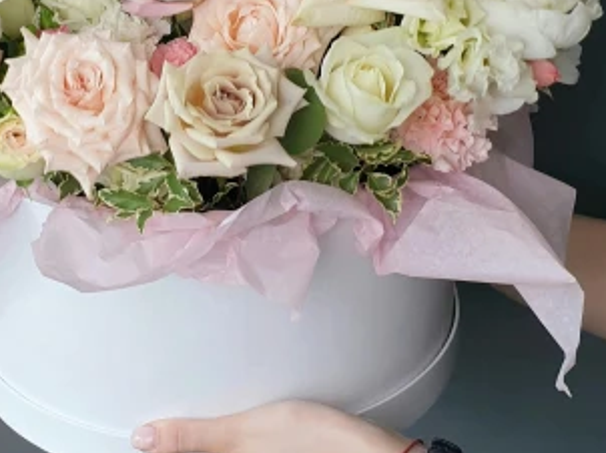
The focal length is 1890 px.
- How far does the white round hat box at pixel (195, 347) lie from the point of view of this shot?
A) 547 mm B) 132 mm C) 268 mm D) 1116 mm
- D
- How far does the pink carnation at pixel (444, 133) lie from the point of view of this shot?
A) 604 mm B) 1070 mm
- B
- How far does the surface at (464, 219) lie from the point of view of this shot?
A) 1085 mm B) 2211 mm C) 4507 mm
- A
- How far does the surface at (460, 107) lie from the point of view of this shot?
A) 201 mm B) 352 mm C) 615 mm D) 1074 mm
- D
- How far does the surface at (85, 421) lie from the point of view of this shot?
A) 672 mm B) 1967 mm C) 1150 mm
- C
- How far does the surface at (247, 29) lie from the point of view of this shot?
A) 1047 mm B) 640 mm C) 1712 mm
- A
